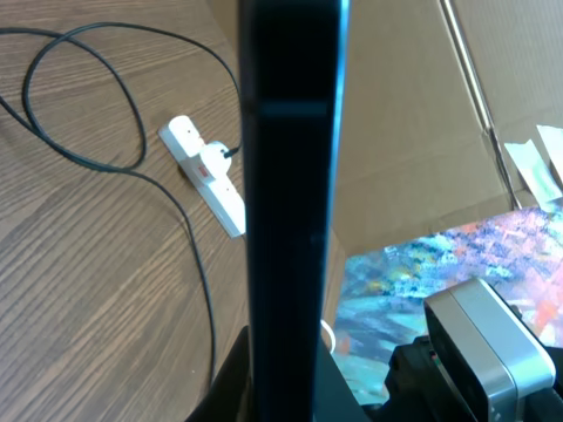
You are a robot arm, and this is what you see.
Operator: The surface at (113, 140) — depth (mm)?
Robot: 483
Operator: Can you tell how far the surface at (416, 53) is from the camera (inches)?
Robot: 31.2
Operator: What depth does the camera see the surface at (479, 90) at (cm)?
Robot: 79.7
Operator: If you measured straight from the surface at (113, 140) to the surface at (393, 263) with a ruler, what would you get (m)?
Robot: 0.822
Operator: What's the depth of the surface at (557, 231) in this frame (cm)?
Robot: 91.8
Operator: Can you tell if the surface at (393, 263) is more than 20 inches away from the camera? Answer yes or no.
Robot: yes
